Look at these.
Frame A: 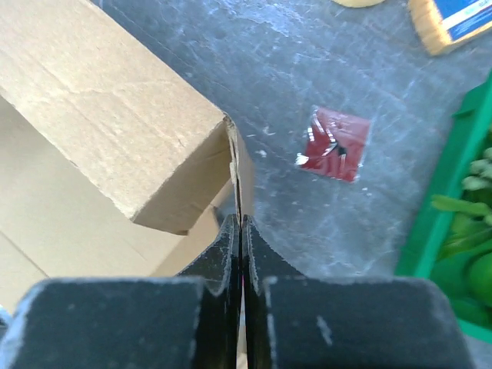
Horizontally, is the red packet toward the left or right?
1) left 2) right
2
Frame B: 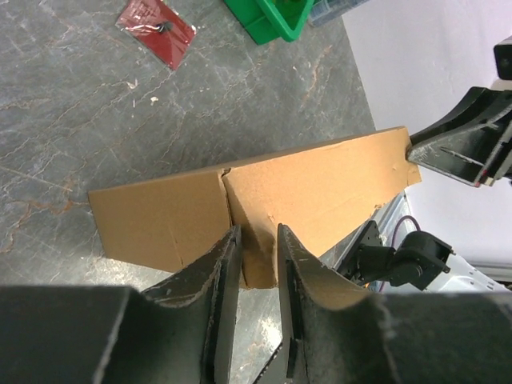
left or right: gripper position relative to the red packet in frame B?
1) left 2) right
2
